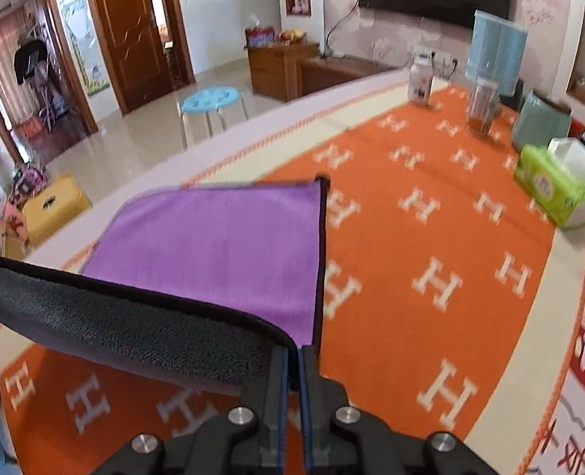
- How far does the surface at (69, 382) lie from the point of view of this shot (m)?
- About 0.228 meters from the camera.
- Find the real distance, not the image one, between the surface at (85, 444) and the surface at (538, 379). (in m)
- They're about 0.434 meters apart.
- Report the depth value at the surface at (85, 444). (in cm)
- It's 18.6 centimeters away.
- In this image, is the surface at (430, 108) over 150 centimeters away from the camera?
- no
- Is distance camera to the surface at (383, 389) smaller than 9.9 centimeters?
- no
